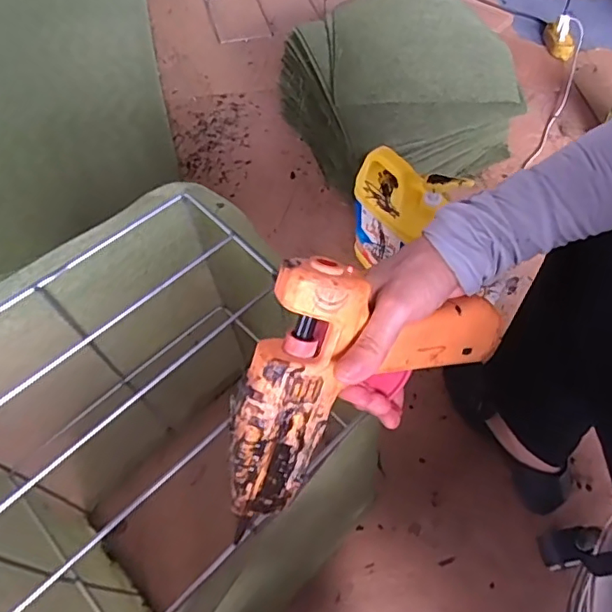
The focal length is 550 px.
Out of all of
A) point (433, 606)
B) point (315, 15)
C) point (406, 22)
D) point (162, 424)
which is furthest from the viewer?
point (315, 15)

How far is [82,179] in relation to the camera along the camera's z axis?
1035 mm

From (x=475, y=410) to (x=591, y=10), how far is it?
45.88 inches

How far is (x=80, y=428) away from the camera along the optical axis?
0.675m

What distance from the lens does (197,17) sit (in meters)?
1.349

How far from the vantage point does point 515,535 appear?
29.48 inches

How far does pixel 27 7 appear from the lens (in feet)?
4.374

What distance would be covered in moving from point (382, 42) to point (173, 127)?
0.475 metres

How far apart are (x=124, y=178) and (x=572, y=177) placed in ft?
2.844

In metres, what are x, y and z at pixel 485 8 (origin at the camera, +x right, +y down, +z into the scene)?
(0.465, -0.776, 1.280)

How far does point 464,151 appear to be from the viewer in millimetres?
971

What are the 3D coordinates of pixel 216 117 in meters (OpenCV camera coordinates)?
(-0.181, -0.404, 1.172)

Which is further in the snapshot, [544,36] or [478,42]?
[544,36]

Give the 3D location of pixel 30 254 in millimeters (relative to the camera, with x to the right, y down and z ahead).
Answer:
(-422, -93, 971)

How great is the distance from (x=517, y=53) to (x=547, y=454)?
97.5 cm

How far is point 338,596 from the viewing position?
746 mm

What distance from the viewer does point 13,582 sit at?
1.565 feet

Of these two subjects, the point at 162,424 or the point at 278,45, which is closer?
the point at 162,424

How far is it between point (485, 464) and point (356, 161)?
1.636 ft

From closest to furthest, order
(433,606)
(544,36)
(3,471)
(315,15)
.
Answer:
(3,471)
(433,606)
(544,36)
(315,15)

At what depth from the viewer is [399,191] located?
75.7cm

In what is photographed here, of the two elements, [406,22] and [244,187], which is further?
[244,187]

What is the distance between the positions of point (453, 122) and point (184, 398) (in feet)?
1.945
